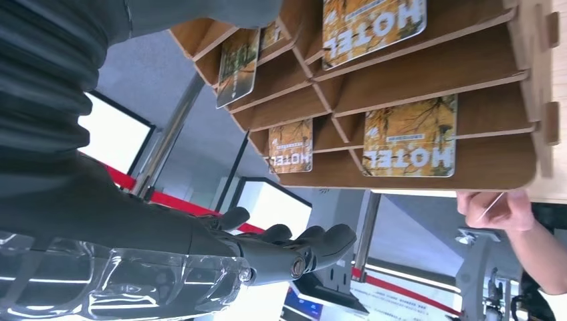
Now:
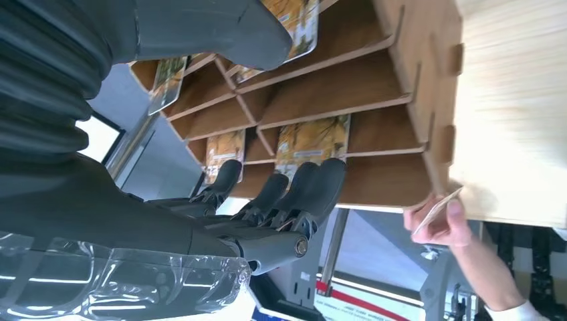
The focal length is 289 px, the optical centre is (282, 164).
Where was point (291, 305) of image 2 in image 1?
[328, 290]
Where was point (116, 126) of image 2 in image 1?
[146, 122]
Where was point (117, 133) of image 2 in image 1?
[148, 129]
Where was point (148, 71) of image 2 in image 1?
[211, 65]
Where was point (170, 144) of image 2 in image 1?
[199, 137]
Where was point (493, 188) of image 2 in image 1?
[563, 168]
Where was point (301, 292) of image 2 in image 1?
[338, 278]
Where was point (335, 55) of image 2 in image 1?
[438, 35]
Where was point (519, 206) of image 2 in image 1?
out of view
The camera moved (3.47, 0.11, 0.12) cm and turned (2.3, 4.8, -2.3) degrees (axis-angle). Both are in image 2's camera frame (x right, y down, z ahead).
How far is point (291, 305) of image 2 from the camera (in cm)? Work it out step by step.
Match in image 1: (328, 290)
Lens distortion: small
With the camera's turn undone = (328, 290) rotated by (-2.3, -4.8, 2.3) degrees = (299, 304)
Disparity in x = 299 - 291 = 8 px, too small to triangulate
Depth ≈ 123.2 cm
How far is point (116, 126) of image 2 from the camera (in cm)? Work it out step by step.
Match in image 1: (146, 122)
Lens distortion: small
With the camera's turn undone = (146, 122) rotated by (-2.3, -4.8, 2.3) degrees = (118, 126)
Disparity in x = 118 - 116 = 2 px, too small to triangulate
Depth ≈ 284.6 cm
